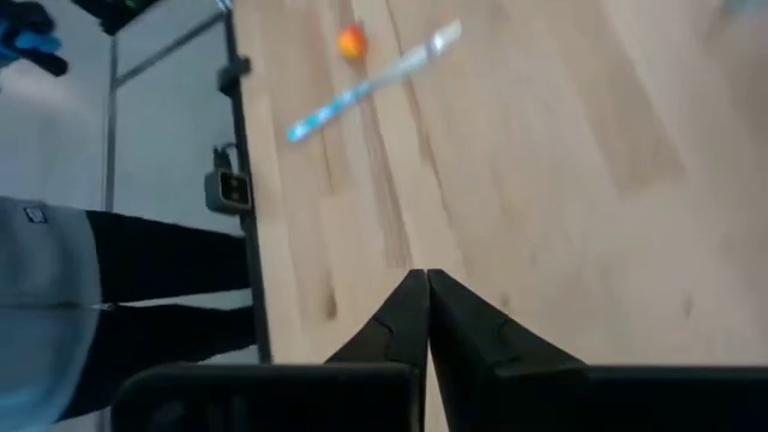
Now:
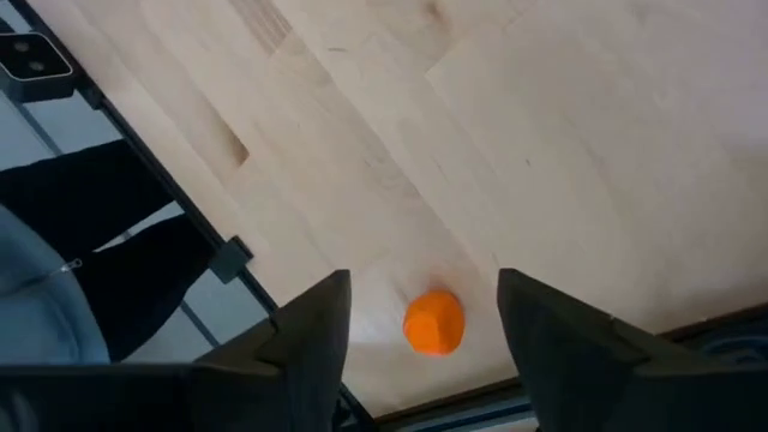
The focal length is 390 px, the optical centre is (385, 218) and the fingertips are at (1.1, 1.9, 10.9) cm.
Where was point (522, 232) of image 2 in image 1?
out of view
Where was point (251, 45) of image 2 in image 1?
[380, 256]
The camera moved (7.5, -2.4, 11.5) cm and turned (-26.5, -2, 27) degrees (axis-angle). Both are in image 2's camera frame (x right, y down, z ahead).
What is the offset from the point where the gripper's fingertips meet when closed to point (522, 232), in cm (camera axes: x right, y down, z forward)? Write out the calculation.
Match in image 1: out of view, so can't triangulate
Estimated depth ≈ 23.1 cm
Right of the camera = (x − centre x) × depth ÷ focal length = (522 − 385) × 23.1 ÷ 390 = 8.1 cm
Down from the camera = (y − centre y) × depth ÷ focal length = (232 − 218) × 23.1 ÷ 390 = 0.8 cm
Offset = (right, down, depth) − fingertips = (8.1, 0.8, 23.1) − (1.1, 1.9, 10.9) = (7.0, -1.1, 12.2) cm
Between the fingers? no
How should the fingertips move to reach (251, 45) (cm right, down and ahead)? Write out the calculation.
Match in image 1: (380, 256)
Lens distortion: small
Corrected for the turn = (380, 256) rotated by (26.5, 2, -27) degrees = (368, 71)
Parallax in x = 368 − 251 = 117 px
Pixels from centre = 368 − 385 = -17 px
Depth = (focal length × move right − pixels from centre × move ahead) ÷ parallax = (390 × 7.5 − (-17) × 11.5) ÷ 117 = (2925 − (-195.5)) ÷ 117 = 3120.5 ÷ 117 = 26.7 cm
Right of the camera ≈ -9.3 cm
Down from the camera ≈ -12.0 cm
Offset = (right, down, depth) − fingertips = (-9.3, -12.0, 26.7) − (1.1, 1.9, 10.9) = (-10.4, -13.9, 15.8) cm
Between the fingers? no
